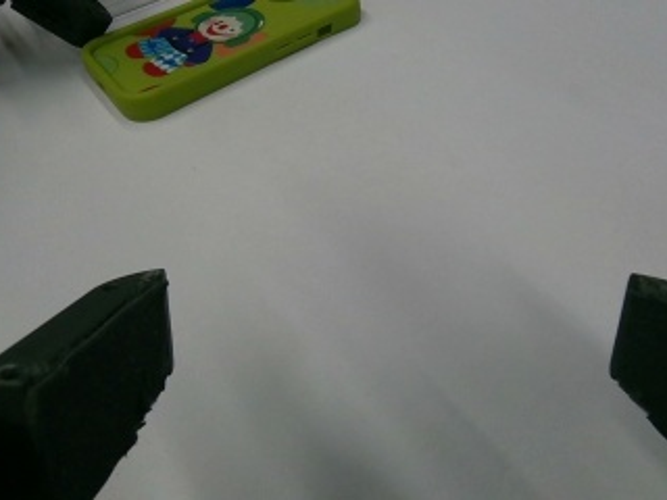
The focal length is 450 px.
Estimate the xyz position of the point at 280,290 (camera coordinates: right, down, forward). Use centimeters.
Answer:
(-1.9, 1.5, 16.5)

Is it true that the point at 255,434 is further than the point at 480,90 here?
No

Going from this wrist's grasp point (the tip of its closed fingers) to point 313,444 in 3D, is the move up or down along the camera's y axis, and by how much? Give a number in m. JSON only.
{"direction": "down", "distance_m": 0.051}

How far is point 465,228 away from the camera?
0.174 metres

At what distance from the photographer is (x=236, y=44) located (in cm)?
24.5

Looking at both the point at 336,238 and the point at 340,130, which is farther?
the point at 340,130

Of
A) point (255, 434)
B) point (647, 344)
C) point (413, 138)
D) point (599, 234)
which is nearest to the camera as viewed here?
point (647, 344)

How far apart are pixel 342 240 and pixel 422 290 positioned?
3.7cm

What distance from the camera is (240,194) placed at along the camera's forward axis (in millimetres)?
195

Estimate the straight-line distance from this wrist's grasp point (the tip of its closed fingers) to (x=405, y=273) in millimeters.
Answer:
54

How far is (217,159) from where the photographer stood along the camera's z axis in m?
0.210

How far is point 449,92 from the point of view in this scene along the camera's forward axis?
0.225m

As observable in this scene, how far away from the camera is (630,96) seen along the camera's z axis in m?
0.211

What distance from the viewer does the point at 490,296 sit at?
155 millimetres

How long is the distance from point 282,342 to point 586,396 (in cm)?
9.6

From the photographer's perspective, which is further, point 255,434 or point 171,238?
point 171,238

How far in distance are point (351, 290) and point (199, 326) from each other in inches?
2.15

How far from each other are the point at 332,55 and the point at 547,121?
0.397 ft

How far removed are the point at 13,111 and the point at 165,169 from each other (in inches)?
4.35

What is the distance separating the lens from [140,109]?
0.226 meters

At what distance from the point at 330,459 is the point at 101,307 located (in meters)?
0.085

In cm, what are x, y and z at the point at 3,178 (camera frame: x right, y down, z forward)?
(-15.5, -3.4, 21.6)

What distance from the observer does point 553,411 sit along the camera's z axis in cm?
13.1

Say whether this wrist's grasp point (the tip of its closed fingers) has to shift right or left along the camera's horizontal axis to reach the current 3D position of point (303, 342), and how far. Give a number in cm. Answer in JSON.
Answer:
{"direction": "left", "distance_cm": 2.2}

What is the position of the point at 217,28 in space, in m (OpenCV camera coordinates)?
(-0.066, -0.126, 0.258)

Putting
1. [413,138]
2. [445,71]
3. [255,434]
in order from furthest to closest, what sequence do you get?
[445,71] > [413,138] > [255,434]

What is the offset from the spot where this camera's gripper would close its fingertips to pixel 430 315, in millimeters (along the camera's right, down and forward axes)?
(21, 16, 41)
